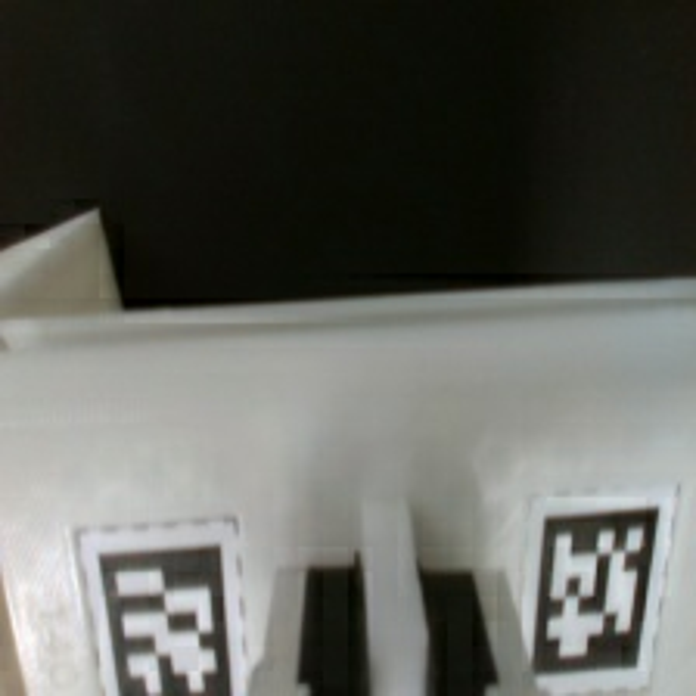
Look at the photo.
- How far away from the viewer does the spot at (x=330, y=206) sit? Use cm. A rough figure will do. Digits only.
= 13
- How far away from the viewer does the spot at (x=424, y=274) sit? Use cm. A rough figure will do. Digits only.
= 13
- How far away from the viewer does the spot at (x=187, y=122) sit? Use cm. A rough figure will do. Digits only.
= 12
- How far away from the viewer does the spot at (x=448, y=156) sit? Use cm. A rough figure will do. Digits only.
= 13
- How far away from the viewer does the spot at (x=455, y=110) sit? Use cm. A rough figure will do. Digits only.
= 12
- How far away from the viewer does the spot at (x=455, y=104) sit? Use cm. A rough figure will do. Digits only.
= 12
